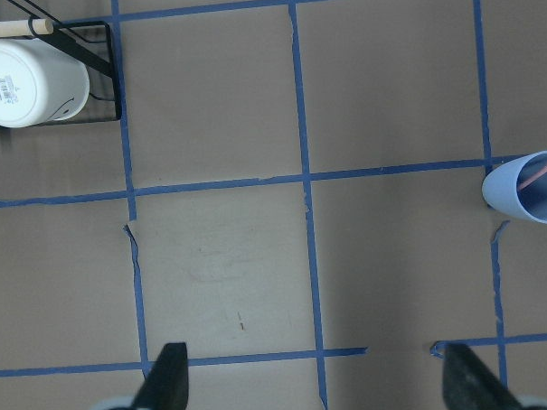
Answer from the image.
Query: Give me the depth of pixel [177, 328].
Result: ~22.6 in
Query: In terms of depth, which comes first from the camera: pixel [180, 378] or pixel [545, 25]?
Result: pixel [180, 378]
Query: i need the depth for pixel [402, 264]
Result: ~21.9 in
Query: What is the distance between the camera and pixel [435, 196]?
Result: ~21.8 in
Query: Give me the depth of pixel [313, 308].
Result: ~22.2 in
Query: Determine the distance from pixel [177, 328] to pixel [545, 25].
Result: ~24.9 in
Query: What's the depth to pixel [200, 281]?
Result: ~22.5 in
